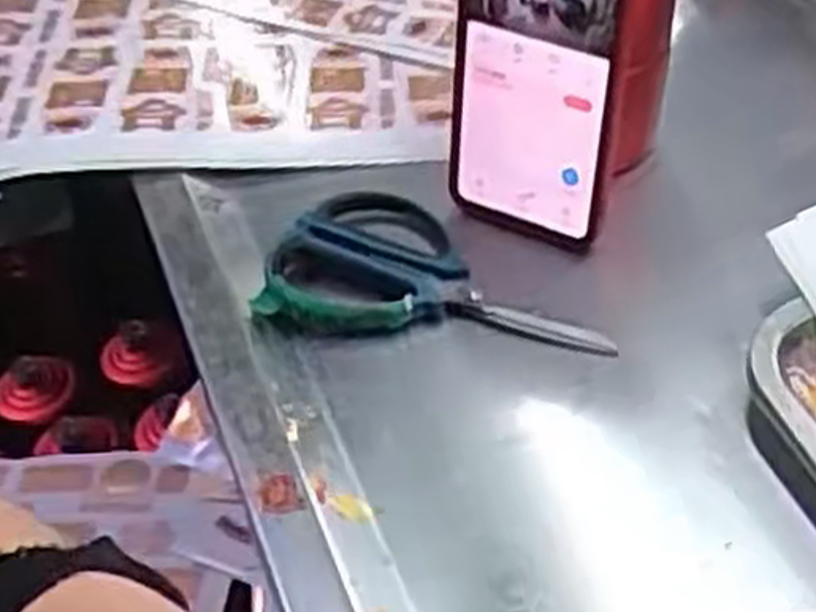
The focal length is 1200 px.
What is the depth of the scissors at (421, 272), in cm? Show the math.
Opposite edges: (250, 313), (610, 341)
Actual size parallel to the image plane ≈ 16.6 cm
Apparent size = √((610 − 250)² + (341 − 313)²) = 361 px
Depth = focal length × actual size / apparent size = 1200 × 16.6 / 361 = 55.2 cm
